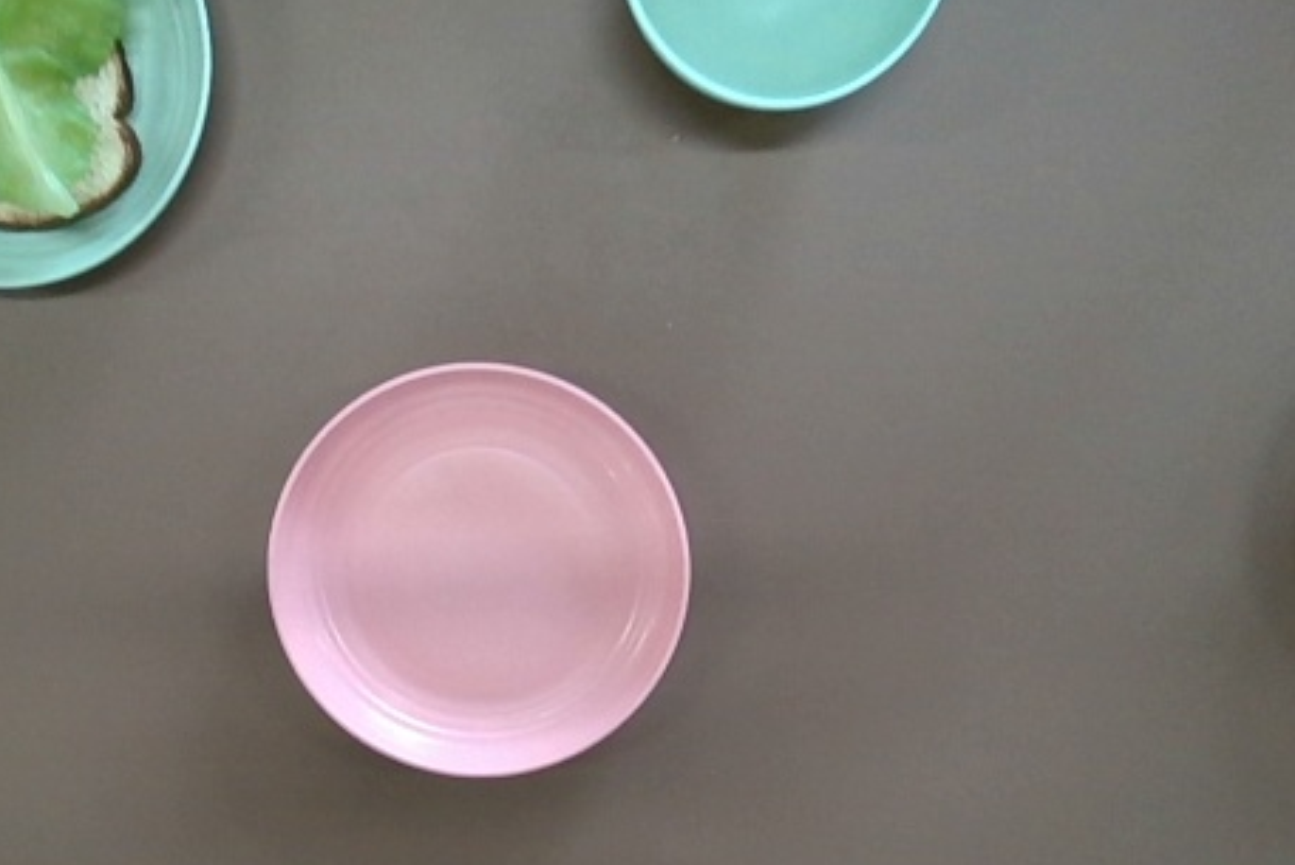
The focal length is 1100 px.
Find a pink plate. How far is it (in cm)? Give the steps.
Position in the image: (480, 568)
Edges: (267, 571), (690, 571)
Size in pixels = 690 − 267 = 423 px
Physical size ≈ 19.8 cm
Depth = focal length × physical size / size in pixels = 1100 × 19.8 / 423 = 51.5 cm
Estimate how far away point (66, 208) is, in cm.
48.2
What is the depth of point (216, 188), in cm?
50.5
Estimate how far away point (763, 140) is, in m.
0.494
